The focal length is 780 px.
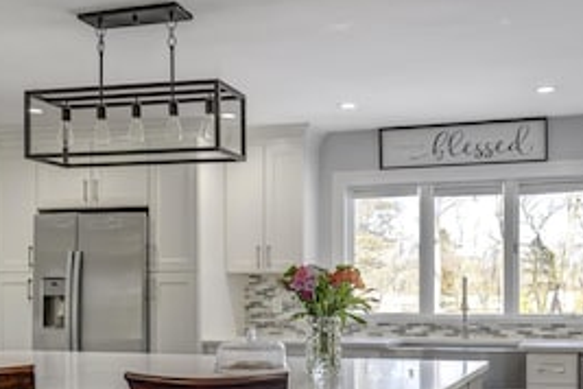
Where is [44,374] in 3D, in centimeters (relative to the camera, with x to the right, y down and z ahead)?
(-99, 74, 320)

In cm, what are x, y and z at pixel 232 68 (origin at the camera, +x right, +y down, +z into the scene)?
(-30, -66, 439)

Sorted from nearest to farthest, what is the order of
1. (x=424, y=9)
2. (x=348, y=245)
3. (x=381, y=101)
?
(x=424, y=9)
(x=381, y=101)
(x=348, y=245)

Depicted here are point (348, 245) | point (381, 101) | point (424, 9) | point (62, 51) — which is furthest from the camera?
point (348, 245)

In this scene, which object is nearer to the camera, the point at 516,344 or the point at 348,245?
the point at 516,344

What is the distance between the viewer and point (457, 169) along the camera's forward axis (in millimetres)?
5701

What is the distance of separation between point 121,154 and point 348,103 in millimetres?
2047

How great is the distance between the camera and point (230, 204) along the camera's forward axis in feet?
19.4

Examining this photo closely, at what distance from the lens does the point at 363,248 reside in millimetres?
5999

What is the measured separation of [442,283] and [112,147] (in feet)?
10.1

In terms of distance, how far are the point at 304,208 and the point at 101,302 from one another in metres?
1.60

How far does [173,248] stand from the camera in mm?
5672

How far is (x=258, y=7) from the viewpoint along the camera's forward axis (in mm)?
3480

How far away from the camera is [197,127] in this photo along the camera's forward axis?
3.37 metres

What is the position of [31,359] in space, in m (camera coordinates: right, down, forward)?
(-1.24, 0.80, 3.82)

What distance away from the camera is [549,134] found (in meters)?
5.45

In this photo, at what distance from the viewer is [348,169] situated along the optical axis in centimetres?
602

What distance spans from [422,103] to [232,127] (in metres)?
1.99

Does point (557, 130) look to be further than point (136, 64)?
Yes

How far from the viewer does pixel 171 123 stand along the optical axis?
11.1ft

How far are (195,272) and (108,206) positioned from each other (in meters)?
0.85

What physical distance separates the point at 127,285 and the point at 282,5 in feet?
9.46

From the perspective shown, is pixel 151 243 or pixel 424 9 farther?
pixel 151 243
